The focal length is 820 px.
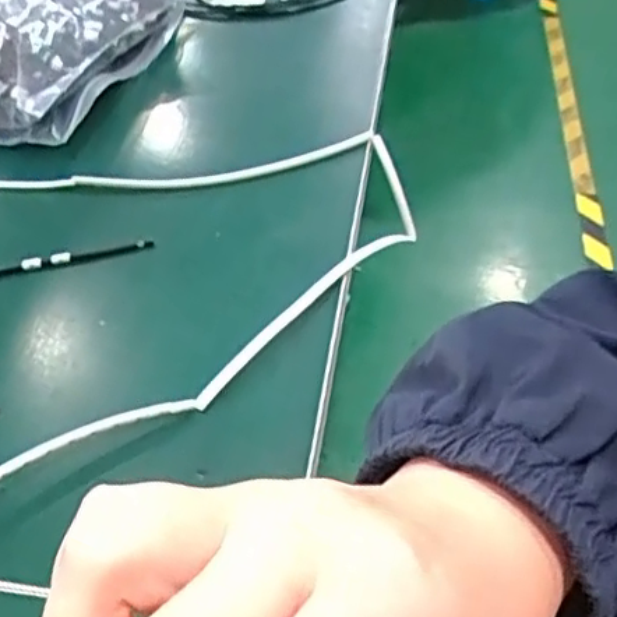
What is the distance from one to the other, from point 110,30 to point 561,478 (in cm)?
68.7

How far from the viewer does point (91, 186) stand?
2.140ft

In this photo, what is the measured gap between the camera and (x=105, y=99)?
2.494ft

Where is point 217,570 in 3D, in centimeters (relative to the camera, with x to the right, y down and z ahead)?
(-1.8, 5.2, 16.6)

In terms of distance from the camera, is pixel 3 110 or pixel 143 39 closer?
pixel 3 110

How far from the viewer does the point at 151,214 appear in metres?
0.615

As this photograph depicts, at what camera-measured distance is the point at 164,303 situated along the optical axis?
0.561 metres

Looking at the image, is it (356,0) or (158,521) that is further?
(356,0)

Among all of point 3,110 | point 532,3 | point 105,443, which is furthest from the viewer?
point 532,3

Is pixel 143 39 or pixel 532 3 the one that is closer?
pixel 143 39

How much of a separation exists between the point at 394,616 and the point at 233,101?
0.811 metres

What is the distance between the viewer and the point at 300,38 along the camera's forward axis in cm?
87.0

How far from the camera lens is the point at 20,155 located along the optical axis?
70.3cm

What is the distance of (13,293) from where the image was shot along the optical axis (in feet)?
1.876

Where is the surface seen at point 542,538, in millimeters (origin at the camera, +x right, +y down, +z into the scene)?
(59, 58, 219)

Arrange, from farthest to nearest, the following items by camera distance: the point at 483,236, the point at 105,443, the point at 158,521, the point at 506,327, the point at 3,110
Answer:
the point at 483,236
the point at 3,110
the point at 105,443
the point at 506,327
the point at 158,521

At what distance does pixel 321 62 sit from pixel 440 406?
675 mm

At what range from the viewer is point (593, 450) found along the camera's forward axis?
0.250m

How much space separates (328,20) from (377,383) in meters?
0.713

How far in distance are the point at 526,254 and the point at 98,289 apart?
130.3 centimetres

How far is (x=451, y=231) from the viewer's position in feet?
5.866

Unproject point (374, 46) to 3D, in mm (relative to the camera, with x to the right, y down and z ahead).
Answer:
(71, -278, 856)

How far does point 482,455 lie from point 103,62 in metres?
0.627
